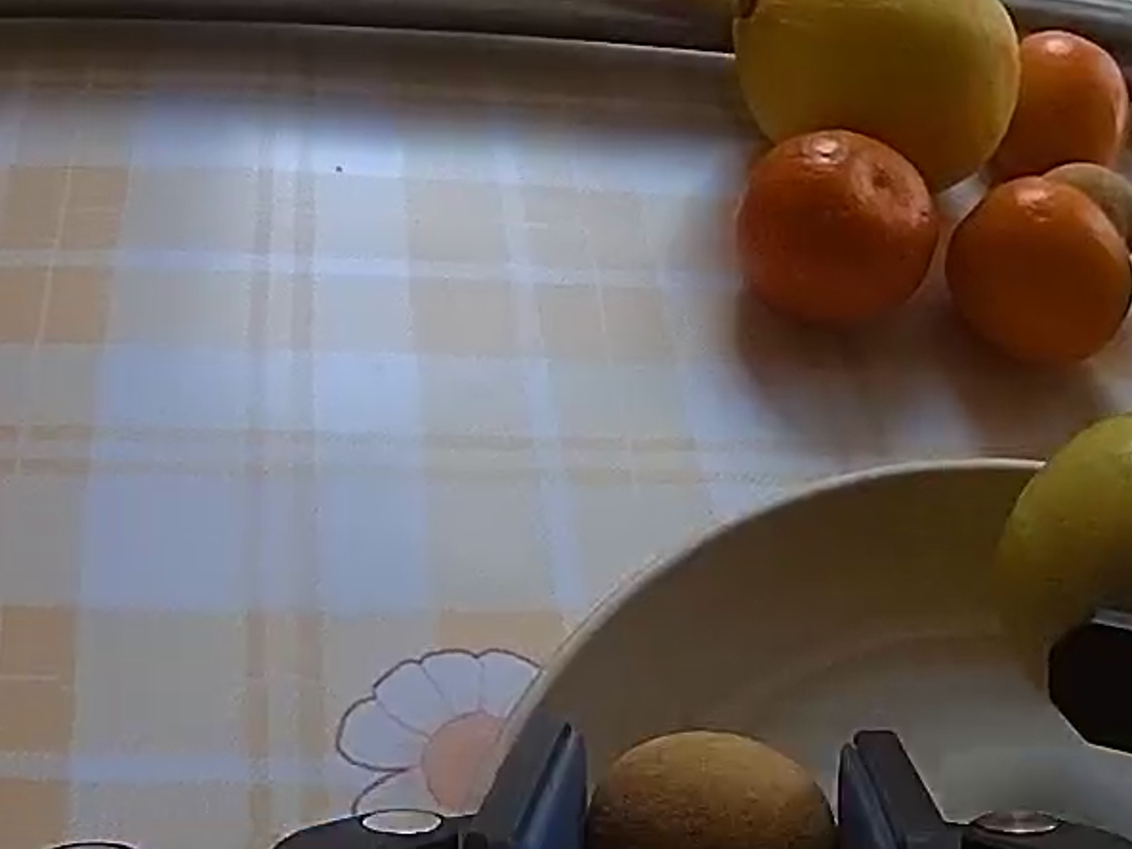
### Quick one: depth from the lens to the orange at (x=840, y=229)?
26.2cm

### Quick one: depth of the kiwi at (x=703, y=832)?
12.8cm

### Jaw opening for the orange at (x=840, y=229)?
3.8cm

